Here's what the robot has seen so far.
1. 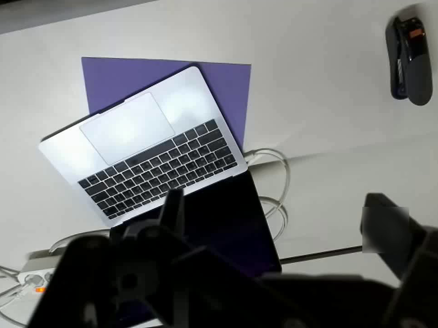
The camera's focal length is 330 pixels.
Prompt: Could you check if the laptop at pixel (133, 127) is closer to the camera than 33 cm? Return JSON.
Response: {"answer": false}

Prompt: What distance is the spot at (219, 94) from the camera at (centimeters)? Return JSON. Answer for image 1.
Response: {"answer_cm": 54.6}

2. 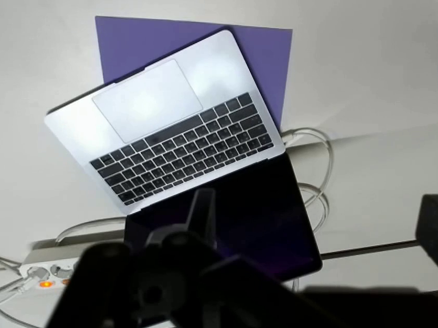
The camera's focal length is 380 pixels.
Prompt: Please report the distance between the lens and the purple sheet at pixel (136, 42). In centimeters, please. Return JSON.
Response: {"answer_cm": 51.9}

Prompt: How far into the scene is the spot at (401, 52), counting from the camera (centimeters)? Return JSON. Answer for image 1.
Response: {"answer_cm": 50.2}

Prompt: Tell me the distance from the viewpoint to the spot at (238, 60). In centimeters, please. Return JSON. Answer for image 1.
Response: {"answer_cm": 52.0}

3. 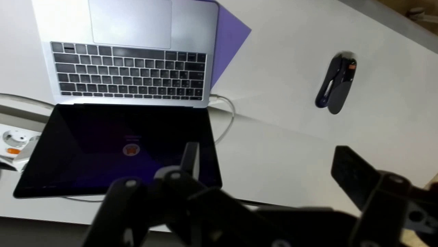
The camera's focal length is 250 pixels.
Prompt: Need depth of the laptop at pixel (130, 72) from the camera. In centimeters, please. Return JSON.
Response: {"answer_cm": 49.0}

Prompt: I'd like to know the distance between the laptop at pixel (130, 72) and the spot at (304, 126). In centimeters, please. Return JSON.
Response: {"answer_cm": 44.4}

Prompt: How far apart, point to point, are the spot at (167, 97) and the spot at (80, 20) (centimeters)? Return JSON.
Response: {"answer_cm": 20.3}

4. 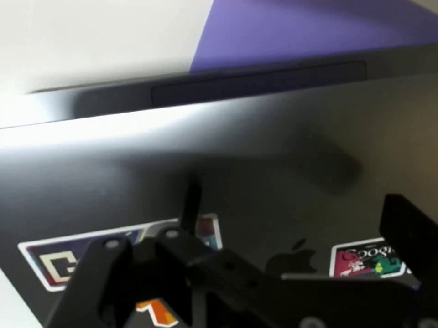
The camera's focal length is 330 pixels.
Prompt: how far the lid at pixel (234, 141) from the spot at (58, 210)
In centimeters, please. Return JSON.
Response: {"answer_cm": 9.1}

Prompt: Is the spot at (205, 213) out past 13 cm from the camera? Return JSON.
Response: {"answer": true}

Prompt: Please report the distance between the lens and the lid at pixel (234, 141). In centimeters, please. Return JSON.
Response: {"answer_cm": 15.4}

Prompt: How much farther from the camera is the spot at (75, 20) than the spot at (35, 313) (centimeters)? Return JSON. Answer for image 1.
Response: {"answer_cm": 39.3}

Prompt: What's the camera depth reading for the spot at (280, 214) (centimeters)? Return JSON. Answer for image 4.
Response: {"answer_cm": 17.0}

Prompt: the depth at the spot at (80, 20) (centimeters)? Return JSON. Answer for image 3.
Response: {"answer_cm": 43.2}

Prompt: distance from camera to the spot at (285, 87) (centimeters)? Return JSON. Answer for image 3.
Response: {"answer_cm": 58.7}

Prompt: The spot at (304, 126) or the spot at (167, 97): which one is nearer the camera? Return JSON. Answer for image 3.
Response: {"answer": "spot at (167, 97)"}

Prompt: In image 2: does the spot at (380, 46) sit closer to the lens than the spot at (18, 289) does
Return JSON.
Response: {"answer": true}

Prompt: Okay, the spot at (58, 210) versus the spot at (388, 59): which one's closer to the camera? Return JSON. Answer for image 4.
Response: {"answer": "spot at (58, 210)"}

